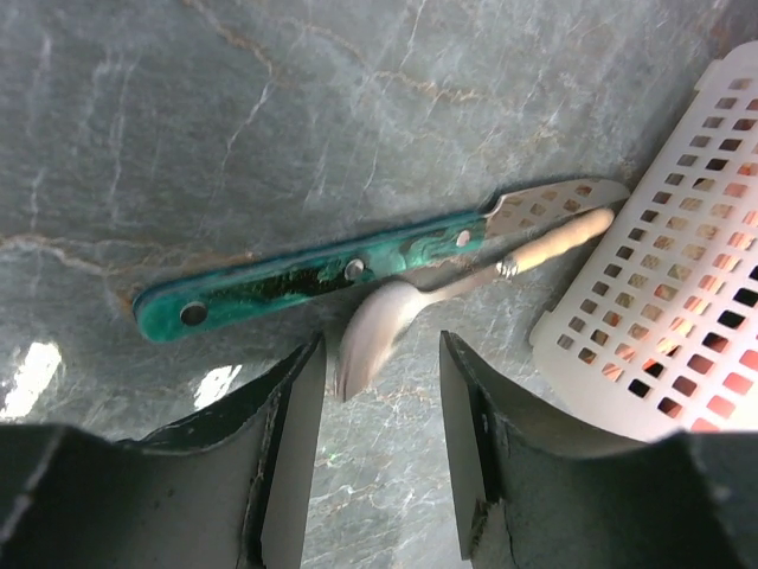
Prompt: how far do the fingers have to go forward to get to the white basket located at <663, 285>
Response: ~4.8 cm

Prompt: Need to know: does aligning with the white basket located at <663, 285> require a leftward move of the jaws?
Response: no

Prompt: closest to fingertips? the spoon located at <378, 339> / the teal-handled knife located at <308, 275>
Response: the spoon

